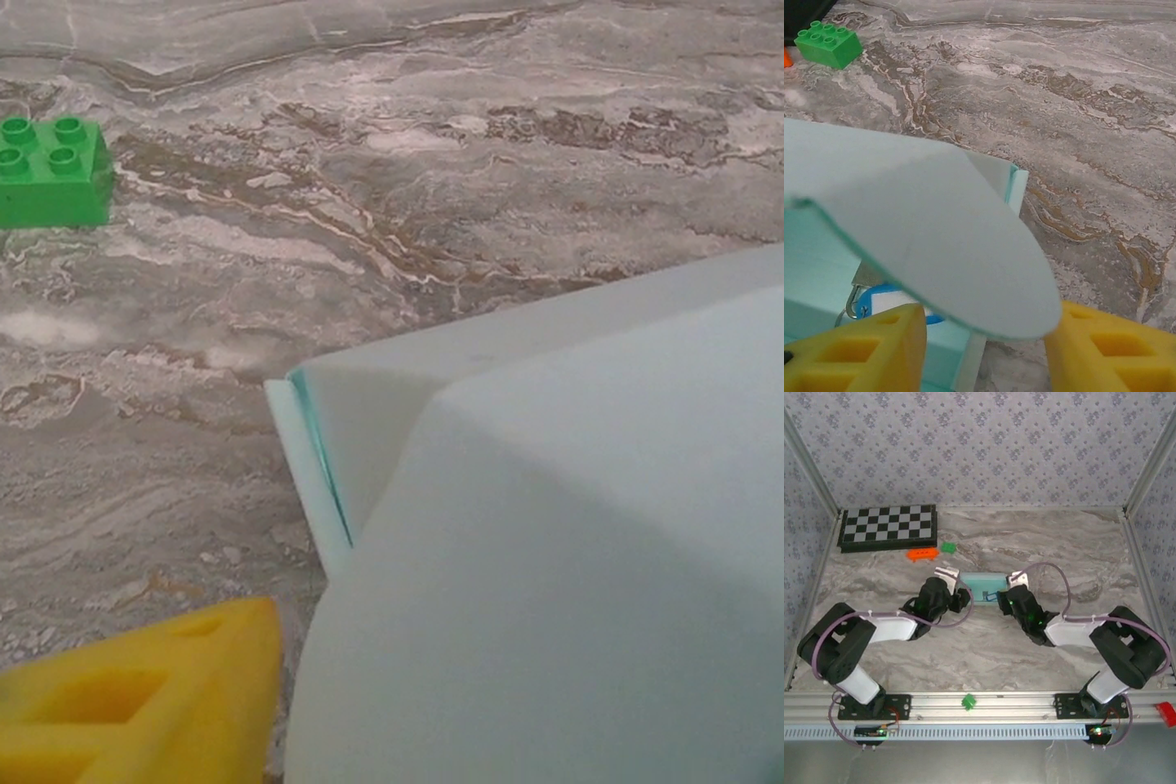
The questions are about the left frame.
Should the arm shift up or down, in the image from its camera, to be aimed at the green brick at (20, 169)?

up

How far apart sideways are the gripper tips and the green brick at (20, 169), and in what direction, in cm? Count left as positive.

13.6

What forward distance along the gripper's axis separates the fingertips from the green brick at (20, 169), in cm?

14.5

